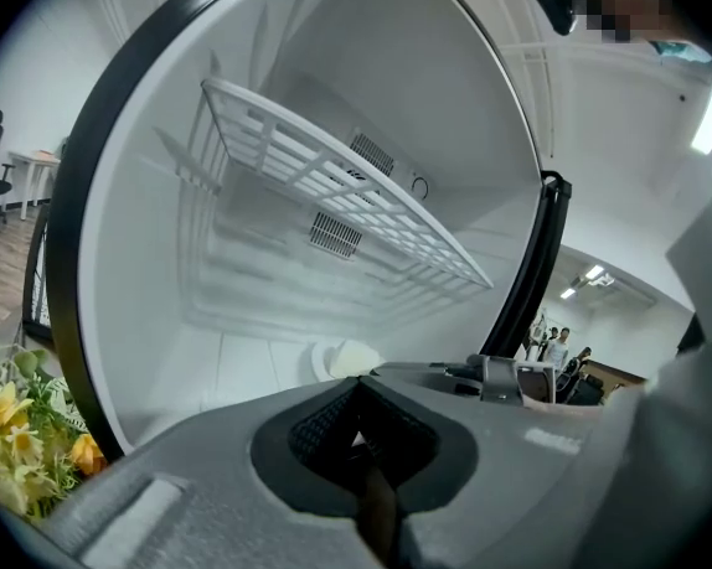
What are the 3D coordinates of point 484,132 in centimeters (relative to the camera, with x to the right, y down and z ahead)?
(17.2, -20.9, 18.1)

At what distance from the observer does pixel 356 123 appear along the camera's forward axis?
0.246 meters

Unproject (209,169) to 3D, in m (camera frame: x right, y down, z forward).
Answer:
(-0.118, -0.093, 0.115)

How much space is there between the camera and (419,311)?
0.339m

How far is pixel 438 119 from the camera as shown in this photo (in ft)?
0.653

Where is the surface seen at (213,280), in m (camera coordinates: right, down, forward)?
(-0.195, -0.005, 0.224)

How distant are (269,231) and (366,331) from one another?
27.7cm

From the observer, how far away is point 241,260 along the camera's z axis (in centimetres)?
23.8

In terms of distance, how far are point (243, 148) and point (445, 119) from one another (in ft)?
0.836

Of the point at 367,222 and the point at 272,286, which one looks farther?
the point at 272,286

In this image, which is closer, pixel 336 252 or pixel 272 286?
pixel 272 286

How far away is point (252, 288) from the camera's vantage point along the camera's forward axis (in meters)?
0.256

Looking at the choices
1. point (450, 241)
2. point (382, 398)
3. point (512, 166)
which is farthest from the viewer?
point (512, 166)

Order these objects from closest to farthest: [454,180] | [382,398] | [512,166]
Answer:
[382,398], [512,166], [454,180]

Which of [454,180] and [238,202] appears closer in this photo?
[238,202]

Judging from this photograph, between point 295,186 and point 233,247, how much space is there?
0.122 metres

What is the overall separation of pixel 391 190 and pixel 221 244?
22.8 cm

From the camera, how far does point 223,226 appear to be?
0.696 feet

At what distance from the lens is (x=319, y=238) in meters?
0.287

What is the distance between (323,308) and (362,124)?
320 millimetres

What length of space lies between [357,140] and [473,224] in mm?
244

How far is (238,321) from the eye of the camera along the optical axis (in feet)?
0.828

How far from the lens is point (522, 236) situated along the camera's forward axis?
22.5 centimetres
